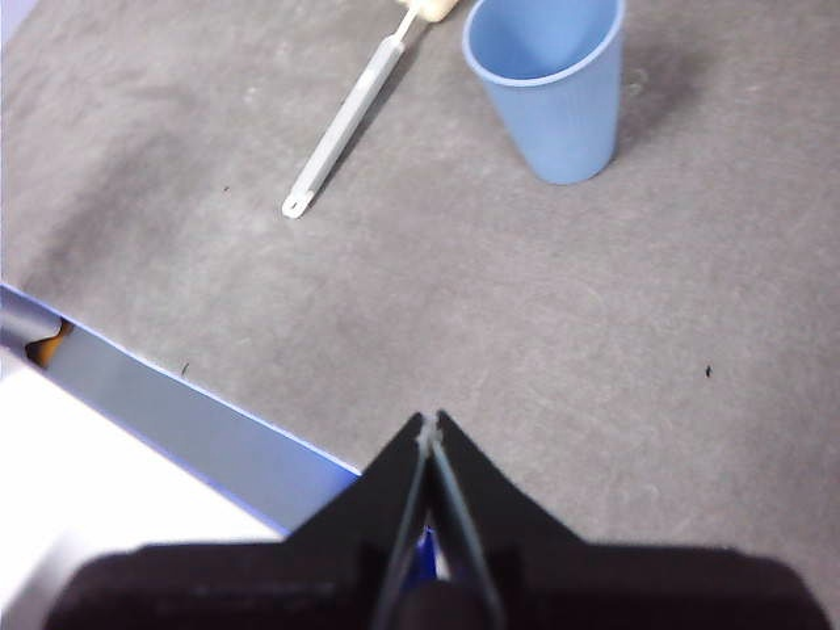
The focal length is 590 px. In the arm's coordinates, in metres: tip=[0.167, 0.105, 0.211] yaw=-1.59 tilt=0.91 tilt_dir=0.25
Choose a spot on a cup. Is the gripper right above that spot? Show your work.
Cup: pixel (544, 58)
Going straight down, the gripper lands at: (550, 543)
Offset right in the picture: about 0.028 m
Offset up in the picture: about 0.263 m
Picture right, in the arm's axes = (cos(yaw), sin(yaw)) = (cos(-1.59), sin(-1.59)) = (-0.019, -1.000)
Picture up, in the arm's axes = (-sin(yaw), cos(yaw)) = (1.000, -0.019)
Move = offset right * picture right + offset up * picture up = 0.028 * (-0.019, -1.000) + 0.263 * (1.000, -0.019) = (0.262, -0.033) m
New position = tip + move = (0.167, 0.105) + (0.262, -0.033) = (0.429, 0.072) m
Length of the move = sqrt(0.262^2 + (-0.033)^2) = 0.264 m
Lined up (within 0.02 m)? 0.264 >= 0.02, so no
